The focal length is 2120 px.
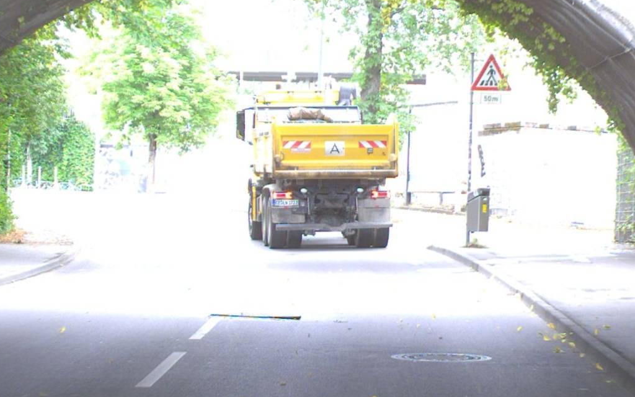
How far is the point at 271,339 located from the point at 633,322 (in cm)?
369

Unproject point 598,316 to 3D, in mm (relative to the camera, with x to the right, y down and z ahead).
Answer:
(2964, 1229, 22314)

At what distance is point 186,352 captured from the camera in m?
18.6

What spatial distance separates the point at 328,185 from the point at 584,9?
1050 centimetres

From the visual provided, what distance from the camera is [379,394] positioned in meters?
15.0

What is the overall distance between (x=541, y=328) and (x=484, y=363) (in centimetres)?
450

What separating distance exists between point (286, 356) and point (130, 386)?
2732mm

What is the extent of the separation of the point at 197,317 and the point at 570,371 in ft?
22.4

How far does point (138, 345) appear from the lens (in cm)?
1930

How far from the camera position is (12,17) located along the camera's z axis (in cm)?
3692

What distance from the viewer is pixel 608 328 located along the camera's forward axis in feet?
66.6

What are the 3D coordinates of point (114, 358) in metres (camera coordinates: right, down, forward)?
(-1.69, 1.33, 17.84)

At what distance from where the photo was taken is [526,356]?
18.3m

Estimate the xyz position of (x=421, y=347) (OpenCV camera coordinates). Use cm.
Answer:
(95, 135, 1946)

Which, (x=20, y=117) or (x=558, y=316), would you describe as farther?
(x=20, y=117)

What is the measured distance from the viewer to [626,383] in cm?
1607

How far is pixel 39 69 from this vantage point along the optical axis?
45284mm

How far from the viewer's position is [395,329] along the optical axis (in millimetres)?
21429

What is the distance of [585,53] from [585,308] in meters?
14.8
